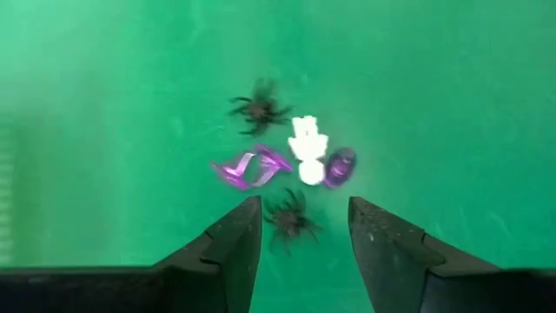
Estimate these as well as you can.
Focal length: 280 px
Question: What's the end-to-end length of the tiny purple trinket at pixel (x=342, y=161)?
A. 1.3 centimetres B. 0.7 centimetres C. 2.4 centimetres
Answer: C

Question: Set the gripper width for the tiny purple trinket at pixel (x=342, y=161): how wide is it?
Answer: 1.4 centimetres

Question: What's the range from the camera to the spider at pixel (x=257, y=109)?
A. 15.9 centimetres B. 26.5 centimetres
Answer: A

